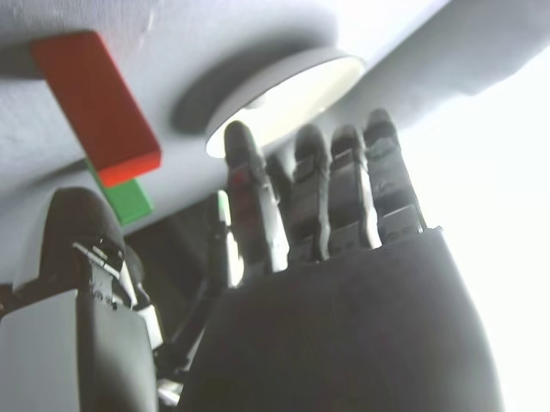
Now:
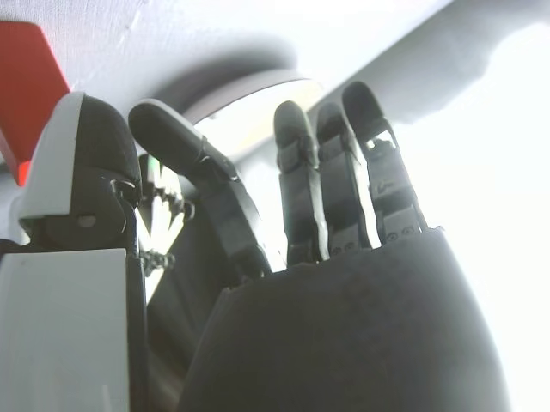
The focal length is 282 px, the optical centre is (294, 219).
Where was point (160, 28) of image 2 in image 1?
[178, 25]
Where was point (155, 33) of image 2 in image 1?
[175, 31]
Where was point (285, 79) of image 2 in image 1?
[323, 59]
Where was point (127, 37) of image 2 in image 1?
[147, 39]
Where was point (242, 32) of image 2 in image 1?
[269, 14]
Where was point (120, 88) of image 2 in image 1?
[152, 89]
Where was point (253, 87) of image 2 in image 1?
[286, 74]
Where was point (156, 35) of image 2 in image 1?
[176, 32]
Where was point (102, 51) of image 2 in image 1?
[125, 56]
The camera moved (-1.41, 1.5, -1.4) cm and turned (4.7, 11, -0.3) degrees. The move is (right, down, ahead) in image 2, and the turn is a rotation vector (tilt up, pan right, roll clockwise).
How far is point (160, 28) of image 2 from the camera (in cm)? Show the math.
Same point in image 1: (178, 25)
Lens distortion: small
With the camera's turn undone = (178, 25) rotated by (-4.7, -11, 0.3) degrees = (118, 39)
Disparity in x = 118 - 160 = -42 px
Pixels from centre = 118 - 294 = -176 px
Depth = (focal length * move right - pixels from centre * move ahead) / disparity = (282 * (-1.41) - (-176) * (-1.4)) / (-42) = (-397.62 - 246.4) / (-42) = -644.02 / (-42) = 15.3 cm
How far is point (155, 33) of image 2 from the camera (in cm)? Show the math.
Same point in image 1: (175, 31)
Lens distortion: small
With the camera's turn undone = (175, 31) rotated by (-4.7, -11, 0.3) degrees = (114, 45)
Disparity in x = 114 - 155 = -41 px
Pixels from centre = 114 - 294 = -180 px
Depth = (focal length * move right - pixels from centre * move ahead) / disparity = (282 * (-1.41) - (-180) * (-1.4)) / (-41) = (-397.62 - 252) / (-41) = -649.62 / (-41) = 15.8 cm
